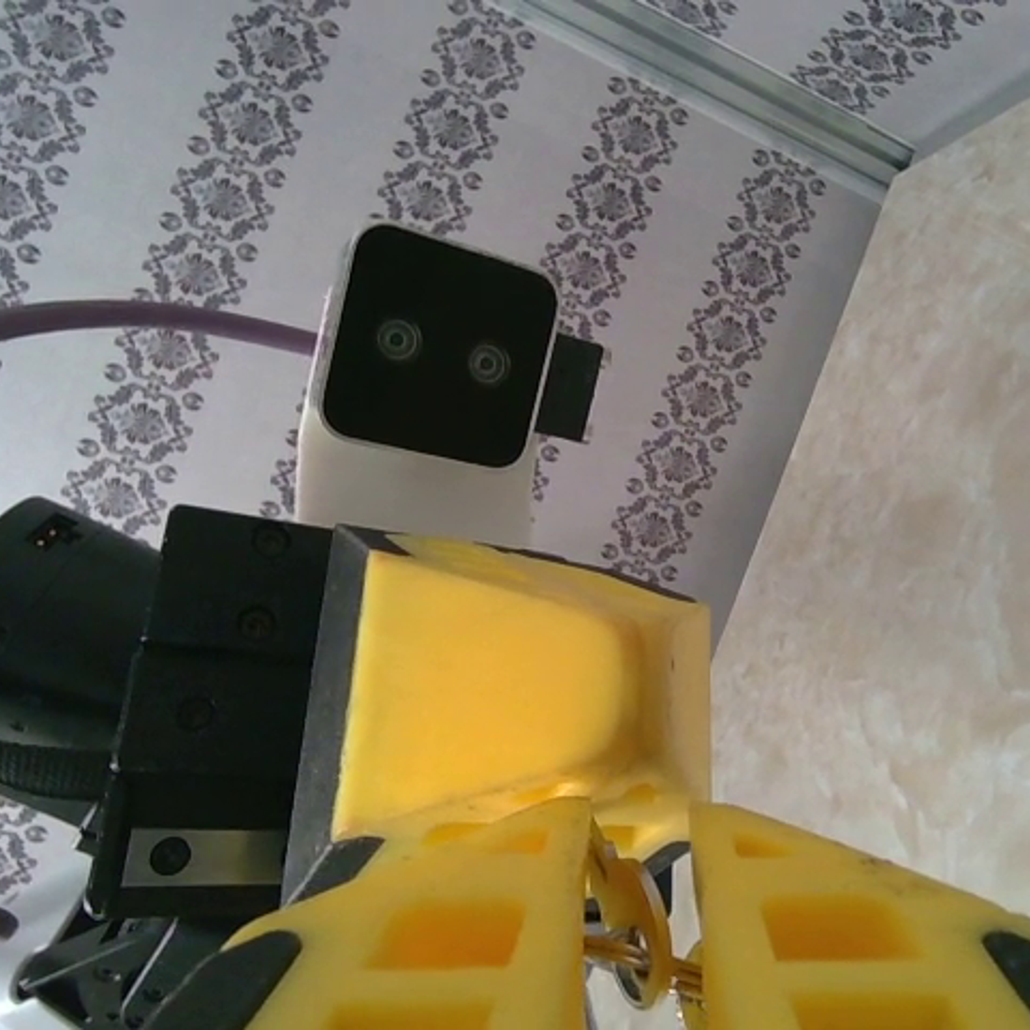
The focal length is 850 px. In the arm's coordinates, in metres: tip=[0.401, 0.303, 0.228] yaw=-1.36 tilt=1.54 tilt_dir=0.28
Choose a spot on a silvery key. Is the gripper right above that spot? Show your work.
Silvery key: at (638, 913)
Spot straight below the gripper: (647, 843)
Error right in the picture: about -0.003 m
Error up in the picture: about -0.008 m
Picture right, in the arm's axes = (cos(yaw), sin(yaw)) = (cos(-1.36), sin(-1.36)) = (0.209, -0.978)
Picture up, in the arm's axes = (-sin(yaw), cos(yaw)) = (0.978, 0.209)
Move = error right * picture right + error up * picture up = -0.003 * (0.209, -0.978) + (-0.008) * (0.978, 0.209) = (-0.008, 0.001) m
Goal = tip + move = (0.401, 0.303) + (-0.008, 0.001) = (0.393, 0.304) m
Length of the move = sqrt((-0.008)^2 + 0.001^2) = 0.008 m
Lined up (within 0.02 m)? 0.008 < 0.02, so yes
